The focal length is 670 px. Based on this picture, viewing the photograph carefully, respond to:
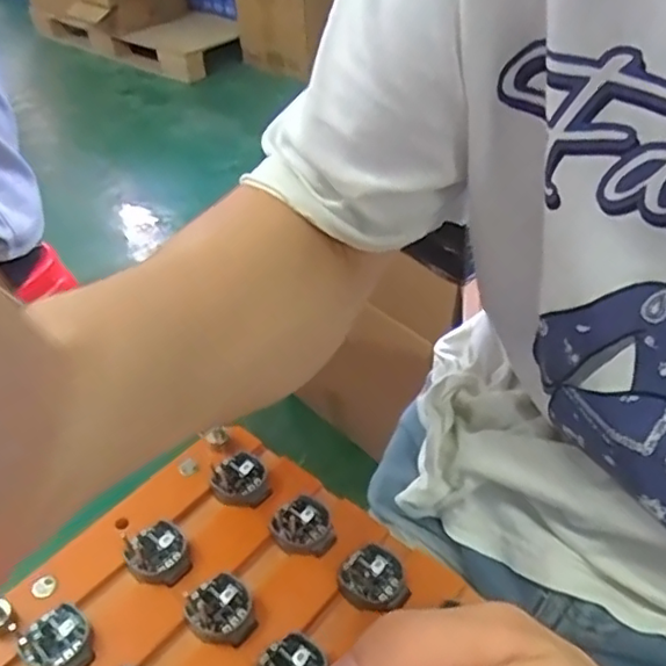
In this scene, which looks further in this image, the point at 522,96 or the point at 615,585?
the point at 615,585

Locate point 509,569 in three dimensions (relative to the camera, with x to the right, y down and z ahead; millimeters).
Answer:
(106, 141, 401)

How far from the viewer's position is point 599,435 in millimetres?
311

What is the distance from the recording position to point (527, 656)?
0.623 feet

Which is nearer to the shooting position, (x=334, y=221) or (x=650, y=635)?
(x=334, y=221)

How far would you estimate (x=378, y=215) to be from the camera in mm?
294

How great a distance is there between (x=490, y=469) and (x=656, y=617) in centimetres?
11.2

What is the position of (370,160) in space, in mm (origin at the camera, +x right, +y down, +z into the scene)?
(16, -71, 277)

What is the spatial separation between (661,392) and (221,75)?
2.654 meters

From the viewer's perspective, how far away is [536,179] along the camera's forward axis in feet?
0.947

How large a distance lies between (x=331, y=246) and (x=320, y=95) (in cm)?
6.7

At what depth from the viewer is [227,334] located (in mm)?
213

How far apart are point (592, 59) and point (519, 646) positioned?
0.193m

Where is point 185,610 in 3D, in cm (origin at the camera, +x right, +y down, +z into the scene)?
(-6.1, 11.4, 27.4)

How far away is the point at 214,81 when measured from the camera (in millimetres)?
2618

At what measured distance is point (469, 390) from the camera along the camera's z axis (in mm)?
422

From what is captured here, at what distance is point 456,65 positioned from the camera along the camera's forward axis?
0.255 m

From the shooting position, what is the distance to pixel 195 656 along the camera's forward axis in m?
0.263

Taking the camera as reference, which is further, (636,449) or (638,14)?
(636,449)

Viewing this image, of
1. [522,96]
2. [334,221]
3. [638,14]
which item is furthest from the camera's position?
[334,221]

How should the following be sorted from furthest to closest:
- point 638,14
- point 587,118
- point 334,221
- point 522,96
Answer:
point 334,221 → point 522,96 → point 587,118 → point 638,14

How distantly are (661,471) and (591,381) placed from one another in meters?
0.051

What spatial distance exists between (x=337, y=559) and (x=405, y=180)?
0.166m
